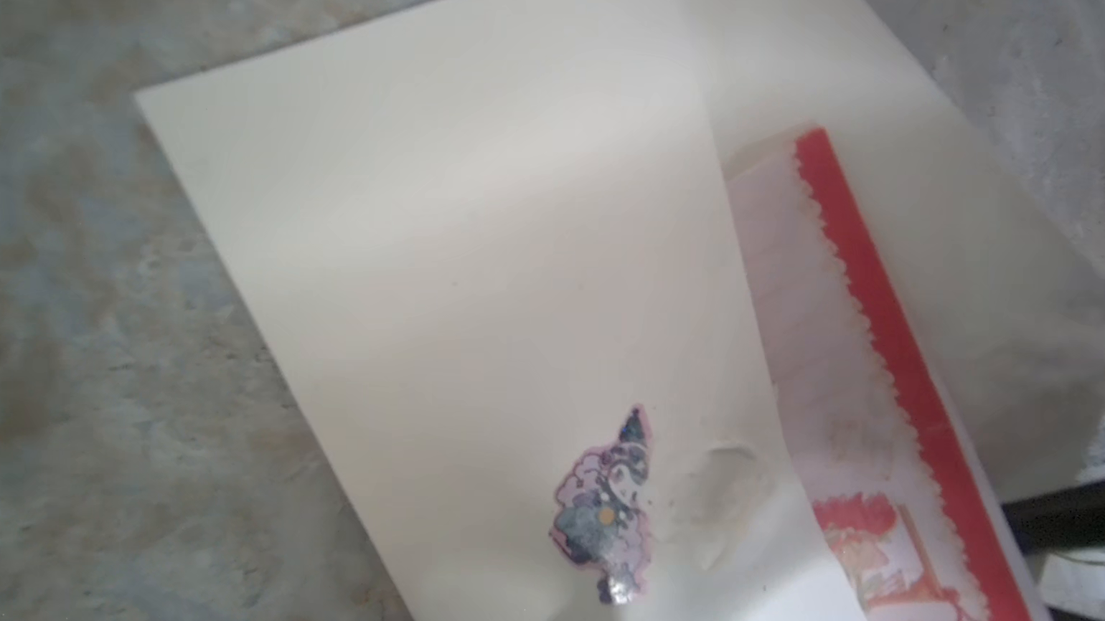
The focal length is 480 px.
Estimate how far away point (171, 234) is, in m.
0.08
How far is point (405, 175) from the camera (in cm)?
9.1
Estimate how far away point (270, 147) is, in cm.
8.4
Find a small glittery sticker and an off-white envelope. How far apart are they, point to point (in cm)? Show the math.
Small glittery sticker: at (598, 530), depth ≈ 10.6 cm
Off-white envelope: at (449, 178), depth ≈ 9.3 cm
Difference in the image plane ≈ 7.4 cm
Depth difference = 10.6 - 9.3 = 1.3 cm
Total distance = sqrt(difference in the image plane^2 + depth difference^2) = sqrt(7.4^2 + 1.3^2) = 7.5 cm
